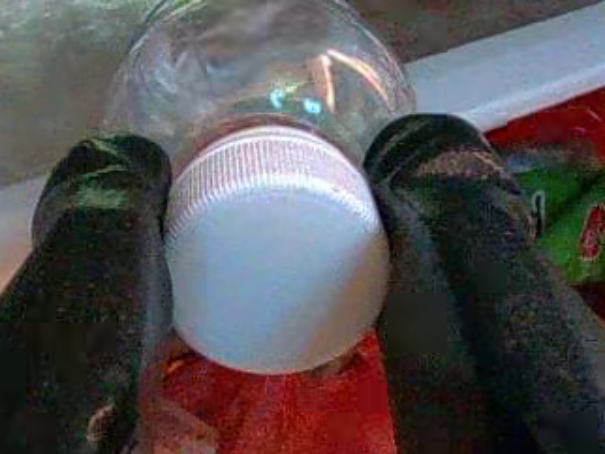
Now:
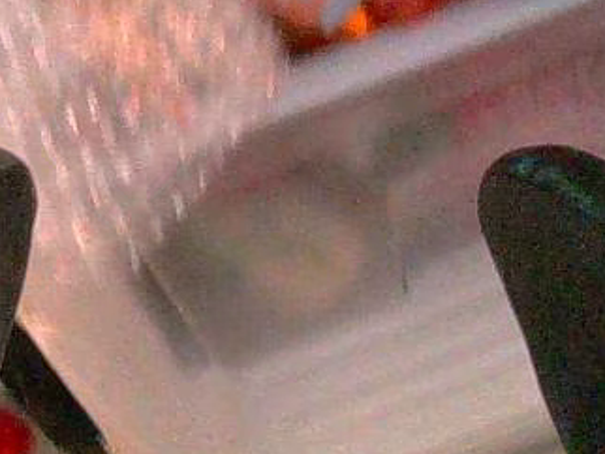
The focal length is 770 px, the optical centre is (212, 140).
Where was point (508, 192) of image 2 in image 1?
on the gripper
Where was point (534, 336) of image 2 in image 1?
on the gripper
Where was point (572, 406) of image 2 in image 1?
on the gripper
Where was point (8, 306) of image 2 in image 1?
on the gripper
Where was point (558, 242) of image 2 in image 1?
on the gripper
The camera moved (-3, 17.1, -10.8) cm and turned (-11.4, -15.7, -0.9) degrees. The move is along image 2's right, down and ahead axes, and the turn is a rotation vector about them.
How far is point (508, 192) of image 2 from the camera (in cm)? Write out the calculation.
Same point in image 1: it moves with the camera, so can't triangulate
Depth: about 10.0 cm
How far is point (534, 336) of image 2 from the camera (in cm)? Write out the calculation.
Same point in image 1: it moves with the camera, so can't triangulate
Depth: about 9.2 cm
